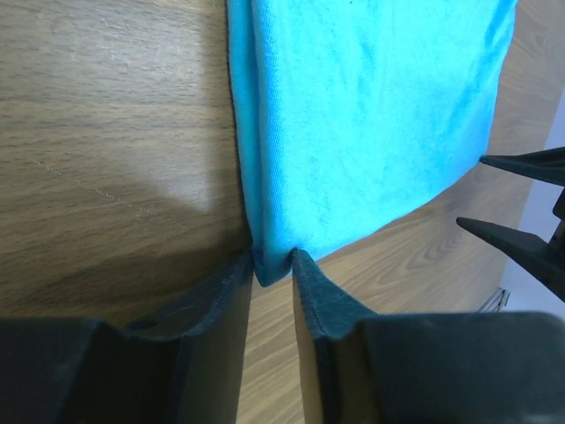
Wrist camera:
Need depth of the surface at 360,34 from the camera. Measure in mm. 151 mm
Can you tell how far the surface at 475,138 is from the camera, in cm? 27.9 cm
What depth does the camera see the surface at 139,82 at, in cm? 10.0 cm
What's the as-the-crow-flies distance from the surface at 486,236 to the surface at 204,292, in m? 0.280 m
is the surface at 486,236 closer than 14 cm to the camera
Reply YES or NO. NO
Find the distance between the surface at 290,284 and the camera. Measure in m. 0.181 m
